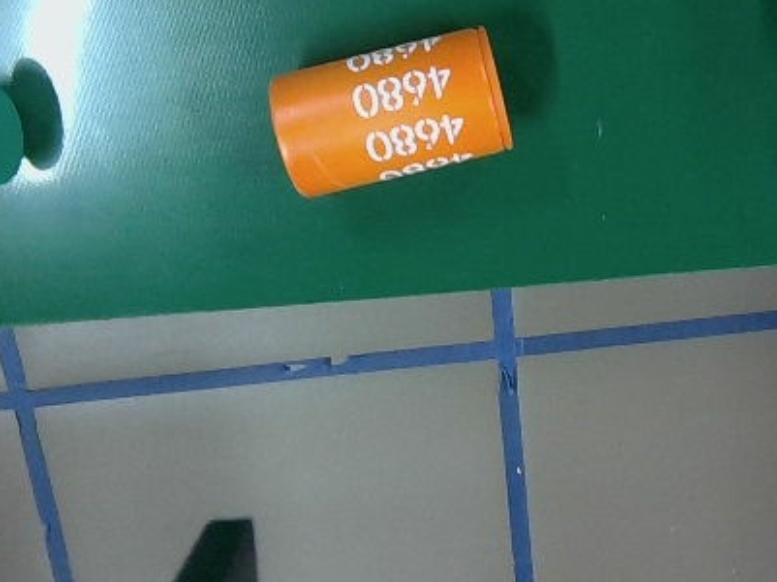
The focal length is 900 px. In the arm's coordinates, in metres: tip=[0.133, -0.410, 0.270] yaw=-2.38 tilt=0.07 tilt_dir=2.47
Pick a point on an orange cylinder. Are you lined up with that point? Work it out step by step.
Orange cylinder: pixel (386, 113)
Spot straight below the gripper: (482, 262)
Gap right in the picture ≈ -0.033 m
Gap up in the picture ≈ 0.064 m
Picture right, in the arm's axes = (cos(yaw), sin(yaw)) = (cos(-2.38), sin(-2.38)) = (-0.724, -0.690)
Picture up, in the arm's axes = (-sin(yaw), cos(yaw)) = (0.690, -0.724)
Move = gap right × picture right + gap up × picture up = -0.033 × (-0.724, -0.690) + 0.064 × (0.690, -0.724) = (0.068, -0.024) m
New position = tip + move = (0.133, -0.410) + (0.068, -0.024) = (0.201, -0.434) m
Distance to move = √(0.068² + (-0.024)²) = 0.072 m
Lined up (within 0.02 m)? 0.072 ≥ 0.02, so no
